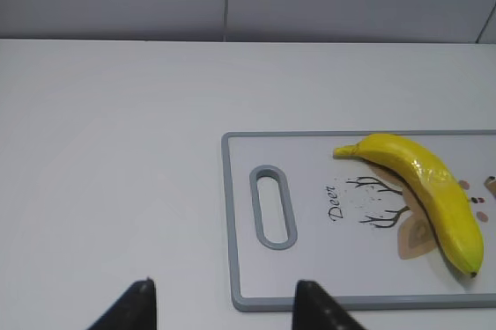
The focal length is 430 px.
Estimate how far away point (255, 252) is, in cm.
41.5
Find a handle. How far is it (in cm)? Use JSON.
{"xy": [265, 171], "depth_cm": 48.6}
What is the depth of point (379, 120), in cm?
54.6
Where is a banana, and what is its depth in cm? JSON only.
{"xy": [424, 172], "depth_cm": 44.1}
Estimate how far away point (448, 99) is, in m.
0.572
